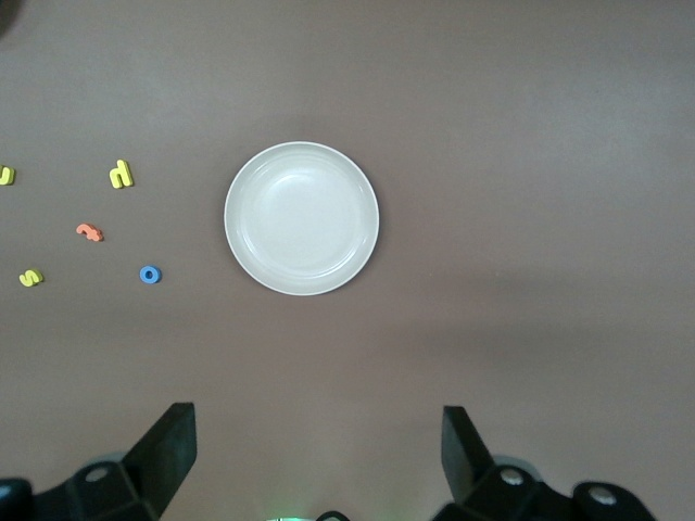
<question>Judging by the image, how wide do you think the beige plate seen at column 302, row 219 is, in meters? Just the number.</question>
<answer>0.20</answer>
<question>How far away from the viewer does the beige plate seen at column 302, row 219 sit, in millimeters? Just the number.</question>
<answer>559</answer>
